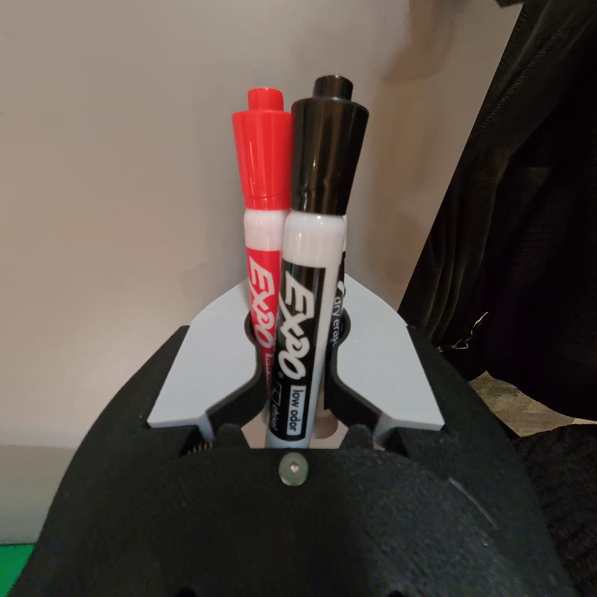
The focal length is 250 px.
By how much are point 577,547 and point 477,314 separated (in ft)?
0.567

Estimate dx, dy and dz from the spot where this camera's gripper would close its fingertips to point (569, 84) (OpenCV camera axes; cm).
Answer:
(21.4, -15.9, 5.1)

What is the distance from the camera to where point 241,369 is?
0.250ft

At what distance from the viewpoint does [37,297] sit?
4.91 inches

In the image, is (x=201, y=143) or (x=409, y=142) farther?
(x=409, y=142)

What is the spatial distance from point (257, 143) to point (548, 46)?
290 millimetres

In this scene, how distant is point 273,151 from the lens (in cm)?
6.4

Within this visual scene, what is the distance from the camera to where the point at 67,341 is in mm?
135

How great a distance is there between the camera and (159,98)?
0.109 metres

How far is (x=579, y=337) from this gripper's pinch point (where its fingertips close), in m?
0.226

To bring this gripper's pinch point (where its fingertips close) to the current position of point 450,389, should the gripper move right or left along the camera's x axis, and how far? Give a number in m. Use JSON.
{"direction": "right", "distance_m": 0.044}

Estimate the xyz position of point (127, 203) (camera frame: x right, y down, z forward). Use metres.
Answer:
(-0.082, -0.046, 0.120)

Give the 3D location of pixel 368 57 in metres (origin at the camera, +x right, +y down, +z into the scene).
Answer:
(0.034, -0.116, 0.121)

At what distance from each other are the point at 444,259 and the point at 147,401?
25.5cm

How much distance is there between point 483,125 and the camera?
0.697 ft

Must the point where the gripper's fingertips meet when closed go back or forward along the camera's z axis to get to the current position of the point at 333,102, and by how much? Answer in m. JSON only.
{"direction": "back", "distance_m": 0.092}

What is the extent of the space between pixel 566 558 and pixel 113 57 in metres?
0.350

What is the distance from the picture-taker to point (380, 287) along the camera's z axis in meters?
0.169

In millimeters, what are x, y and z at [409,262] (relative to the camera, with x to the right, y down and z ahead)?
(74, -24, 168)

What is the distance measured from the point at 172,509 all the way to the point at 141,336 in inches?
4.77

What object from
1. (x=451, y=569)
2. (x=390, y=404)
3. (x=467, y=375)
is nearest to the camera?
(x=451, y=569)

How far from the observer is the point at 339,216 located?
0.211 ft

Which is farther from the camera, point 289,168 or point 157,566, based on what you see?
point 289,168

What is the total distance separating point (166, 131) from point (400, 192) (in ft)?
0.413

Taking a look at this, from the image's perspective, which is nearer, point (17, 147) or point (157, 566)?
point (157, 566)

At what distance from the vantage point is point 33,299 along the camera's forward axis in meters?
0.125

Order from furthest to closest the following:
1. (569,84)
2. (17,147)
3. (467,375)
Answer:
(467,375)
(569,84)
(17,147)
